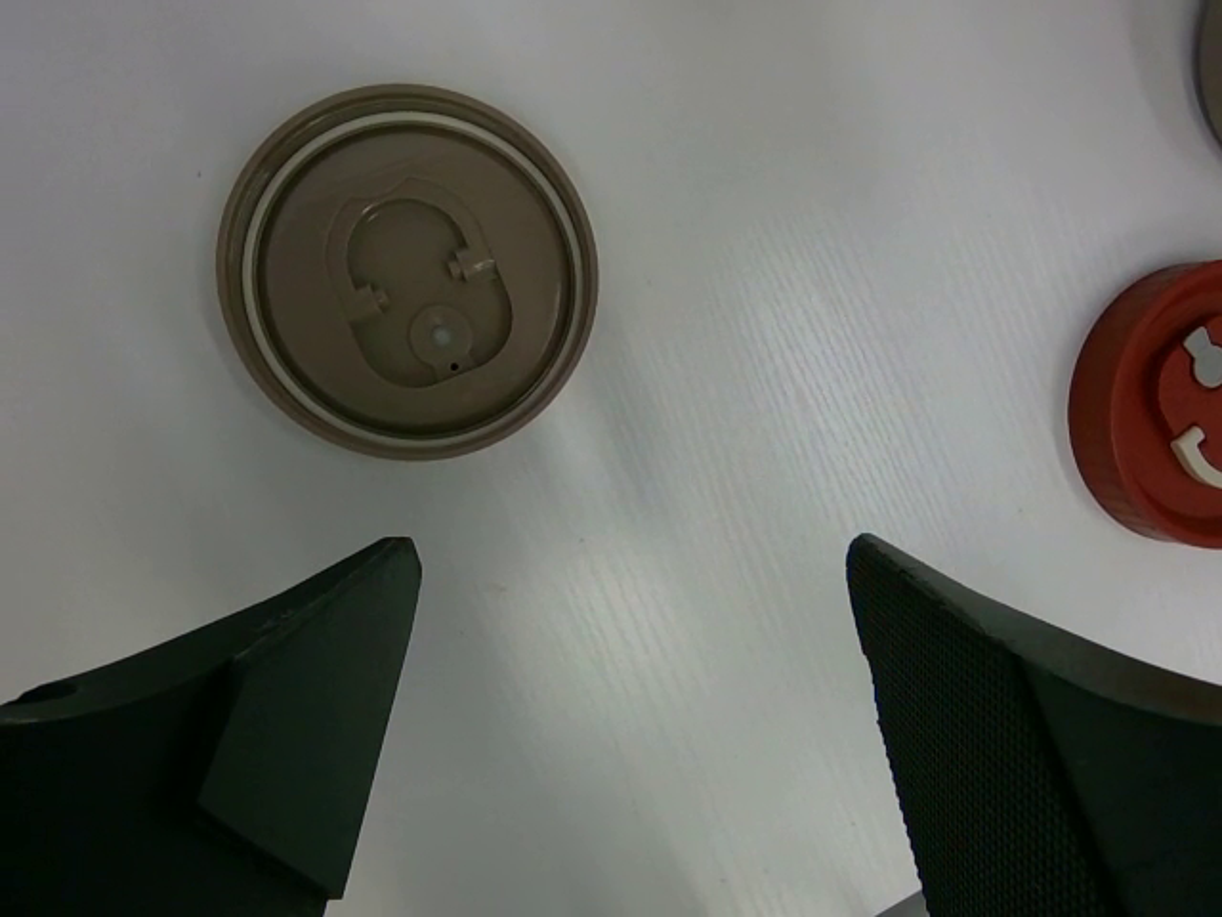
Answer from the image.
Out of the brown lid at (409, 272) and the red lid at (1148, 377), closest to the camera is the brown lid.
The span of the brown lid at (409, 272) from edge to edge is 4.6 in.
